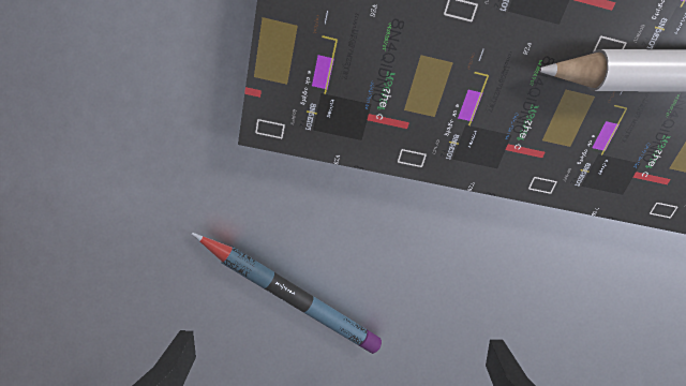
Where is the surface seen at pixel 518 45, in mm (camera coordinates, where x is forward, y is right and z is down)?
(149, 57, -48)

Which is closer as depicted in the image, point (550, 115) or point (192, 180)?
point (550, 115)

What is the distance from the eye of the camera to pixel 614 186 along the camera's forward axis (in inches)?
6.89

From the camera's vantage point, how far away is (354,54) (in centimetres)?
14.9

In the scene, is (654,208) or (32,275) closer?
(654,208)

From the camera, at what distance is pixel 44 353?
22.6cm

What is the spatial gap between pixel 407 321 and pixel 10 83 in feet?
0.624

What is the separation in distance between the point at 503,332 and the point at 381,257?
78mm

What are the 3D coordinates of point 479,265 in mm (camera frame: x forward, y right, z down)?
(208, 62, 33)

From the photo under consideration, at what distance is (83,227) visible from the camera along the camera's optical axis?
193 mm

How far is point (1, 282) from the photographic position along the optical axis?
0.672 ft

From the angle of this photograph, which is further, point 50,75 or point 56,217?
point 56,217

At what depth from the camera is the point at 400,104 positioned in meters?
0.158

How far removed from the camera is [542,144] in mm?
166

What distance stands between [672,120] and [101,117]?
20.7cm

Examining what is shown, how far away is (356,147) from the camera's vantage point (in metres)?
0.165

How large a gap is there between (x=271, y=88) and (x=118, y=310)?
0.135m
